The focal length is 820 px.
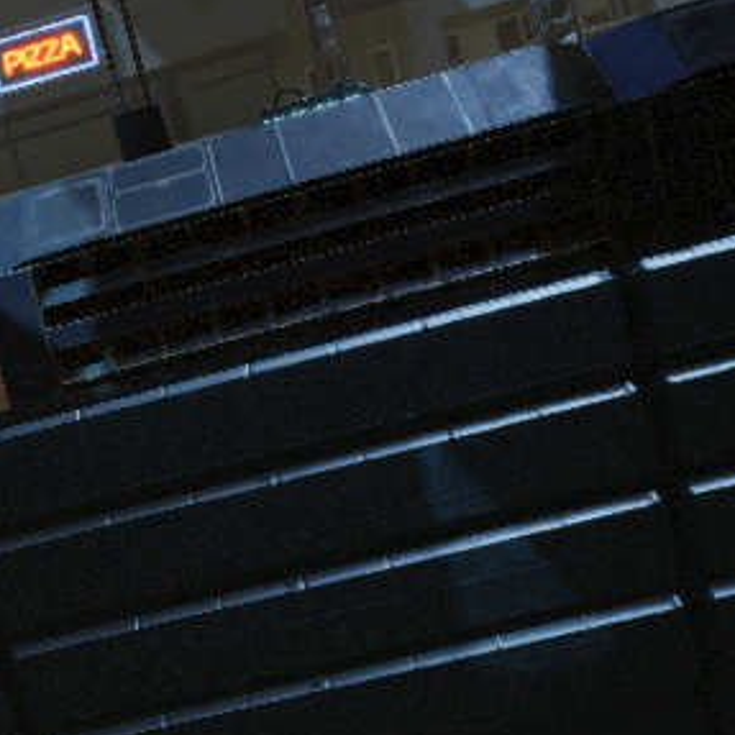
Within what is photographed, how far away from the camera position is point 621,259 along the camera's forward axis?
7.67m

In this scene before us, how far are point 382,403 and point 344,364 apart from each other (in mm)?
457

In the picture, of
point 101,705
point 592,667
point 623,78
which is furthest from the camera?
point 623,78

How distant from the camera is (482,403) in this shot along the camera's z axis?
23.4 feet

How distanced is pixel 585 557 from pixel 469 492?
3.68ft

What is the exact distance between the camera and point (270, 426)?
6.89m

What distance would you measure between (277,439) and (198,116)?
11.6 m

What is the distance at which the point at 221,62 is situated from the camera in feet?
55.1

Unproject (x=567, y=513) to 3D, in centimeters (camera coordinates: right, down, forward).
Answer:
(166, 129, 723)

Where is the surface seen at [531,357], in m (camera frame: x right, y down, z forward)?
(1.30, -0.03, 7.14)

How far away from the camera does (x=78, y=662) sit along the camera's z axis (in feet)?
21.9

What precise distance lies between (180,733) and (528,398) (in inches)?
167

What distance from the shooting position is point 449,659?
703cm

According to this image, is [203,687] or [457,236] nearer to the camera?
[203,687]

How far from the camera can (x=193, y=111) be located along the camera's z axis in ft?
54.9

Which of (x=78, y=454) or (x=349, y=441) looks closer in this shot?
(x=78, y=454)

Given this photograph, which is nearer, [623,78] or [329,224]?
[329,224]

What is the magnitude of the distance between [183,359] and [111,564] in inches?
88.0

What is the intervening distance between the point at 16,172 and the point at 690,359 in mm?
13767

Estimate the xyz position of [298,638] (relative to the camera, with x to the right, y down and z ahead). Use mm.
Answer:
(-612, 2380, 6888)

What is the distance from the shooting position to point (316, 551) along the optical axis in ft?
22.7

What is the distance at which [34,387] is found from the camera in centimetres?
710

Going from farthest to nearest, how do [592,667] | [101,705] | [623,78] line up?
[623,78]
[592,667]
[101,705]
